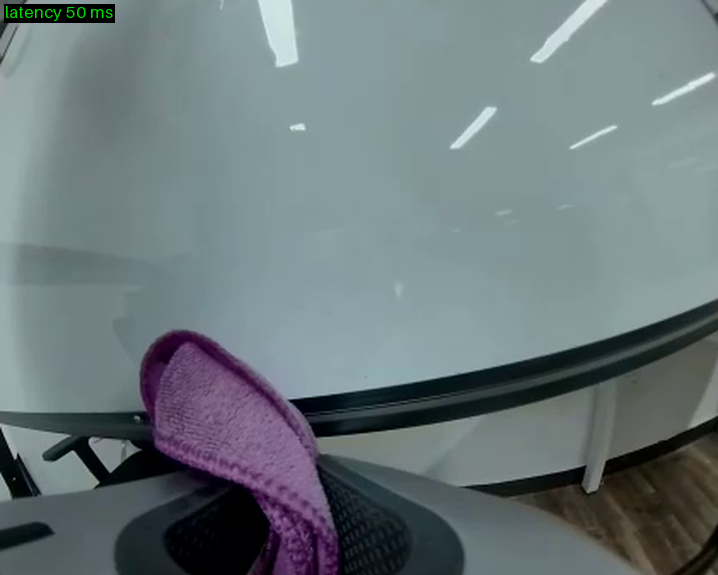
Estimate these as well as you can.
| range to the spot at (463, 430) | 0.769 meters. |
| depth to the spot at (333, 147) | 0.351 meters. |
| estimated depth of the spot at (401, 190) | 0.354 meters. |
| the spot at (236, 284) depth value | 0.353 meters. |
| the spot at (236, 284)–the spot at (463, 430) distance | 0.825 meters. |
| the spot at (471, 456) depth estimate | 0.764 meters. |
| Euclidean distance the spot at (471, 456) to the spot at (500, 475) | 0.157 meters. |
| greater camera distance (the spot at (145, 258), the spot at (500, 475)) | The spot at (500, 475). |
